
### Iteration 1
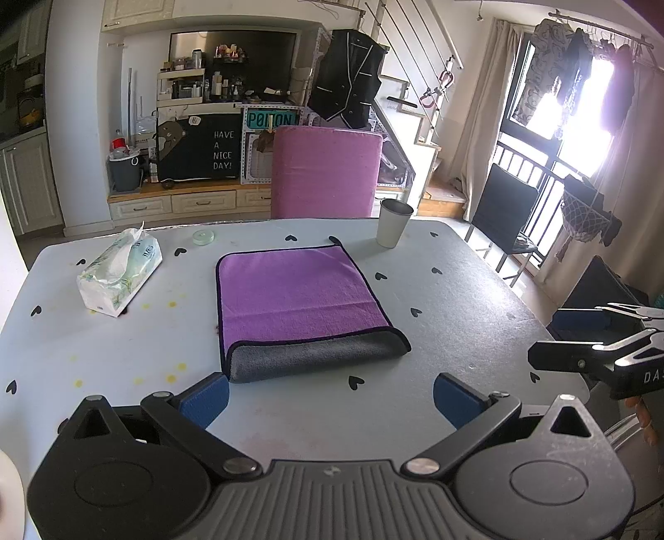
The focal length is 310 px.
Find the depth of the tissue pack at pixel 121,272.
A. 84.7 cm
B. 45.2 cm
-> B. 45.2 cm

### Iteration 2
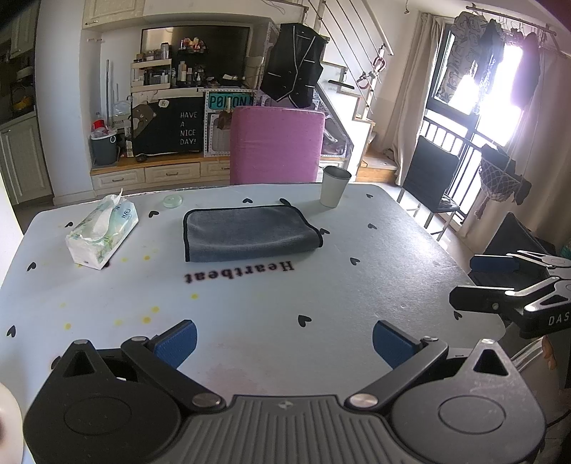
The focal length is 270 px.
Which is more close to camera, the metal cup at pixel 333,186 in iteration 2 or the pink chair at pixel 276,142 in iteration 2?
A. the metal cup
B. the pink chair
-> A. the metal cup
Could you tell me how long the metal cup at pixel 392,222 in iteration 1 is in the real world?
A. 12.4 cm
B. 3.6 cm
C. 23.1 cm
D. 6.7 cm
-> A. 12.4 cm
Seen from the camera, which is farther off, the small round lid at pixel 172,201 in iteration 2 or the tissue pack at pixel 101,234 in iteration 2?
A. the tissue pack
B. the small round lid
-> B. the small round lid
